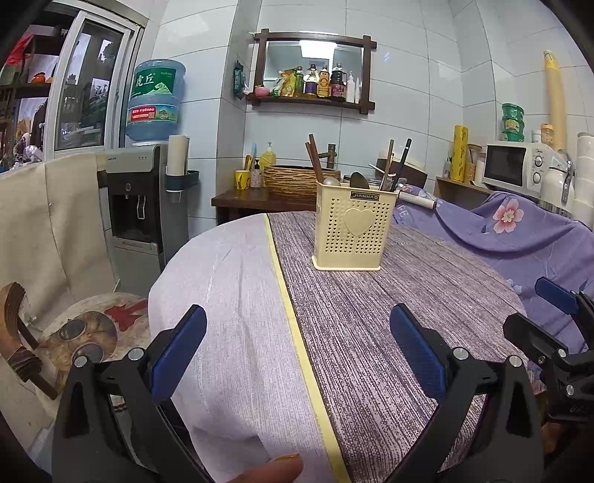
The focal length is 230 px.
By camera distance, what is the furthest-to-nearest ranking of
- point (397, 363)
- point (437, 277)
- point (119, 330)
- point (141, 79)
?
point (141, 79) → point (437, 277) → point (119, 330) → point (397, 363)

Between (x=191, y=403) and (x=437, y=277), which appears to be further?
(x=437, y=277)

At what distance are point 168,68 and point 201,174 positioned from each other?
55.7 centimetres

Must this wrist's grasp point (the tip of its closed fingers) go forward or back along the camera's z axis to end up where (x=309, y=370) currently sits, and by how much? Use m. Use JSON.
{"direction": "forward", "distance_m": 0.076}

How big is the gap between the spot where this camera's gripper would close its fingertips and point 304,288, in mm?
231

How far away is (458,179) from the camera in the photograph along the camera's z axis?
1.114 m

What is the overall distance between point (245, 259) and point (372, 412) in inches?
13.67

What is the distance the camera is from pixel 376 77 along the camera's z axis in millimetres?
1117

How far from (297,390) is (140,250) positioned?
97.7 cm

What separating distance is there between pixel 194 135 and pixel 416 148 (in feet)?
4.315

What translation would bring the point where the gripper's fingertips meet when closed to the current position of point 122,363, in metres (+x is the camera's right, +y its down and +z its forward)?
(-0.061, 0.009, -0.077)

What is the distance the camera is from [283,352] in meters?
0.229

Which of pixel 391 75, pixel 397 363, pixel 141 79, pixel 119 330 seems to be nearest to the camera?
pixel 397 363

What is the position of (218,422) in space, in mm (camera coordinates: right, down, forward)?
(-66, 153, 138)

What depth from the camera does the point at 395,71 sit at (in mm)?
1084

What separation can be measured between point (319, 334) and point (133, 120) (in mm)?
1048

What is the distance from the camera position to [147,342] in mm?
317

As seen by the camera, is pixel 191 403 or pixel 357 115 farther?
pixel 357 115

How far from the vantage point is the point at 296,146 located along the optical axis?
1321 millimetres

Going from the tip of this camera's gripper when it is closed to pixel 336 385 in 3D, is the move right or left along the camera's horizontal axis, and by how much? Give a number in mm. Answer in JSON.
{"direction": "right", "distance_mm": 39}

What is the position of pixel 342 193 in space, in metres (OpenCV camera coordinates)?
(0.075, -0.077, 0.366)

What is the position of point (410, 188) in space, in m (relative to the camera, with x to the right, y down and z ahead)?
(0.565, -0.253, 1.017)

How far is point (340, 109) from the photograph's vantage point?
4.002ft

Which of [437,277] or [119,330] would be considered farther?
[437,277]

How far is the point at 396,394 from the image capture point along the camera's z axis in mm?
171

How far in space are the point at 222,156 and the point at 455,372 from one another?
1.184 meters

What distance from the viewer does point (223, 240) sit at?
1.669 ft
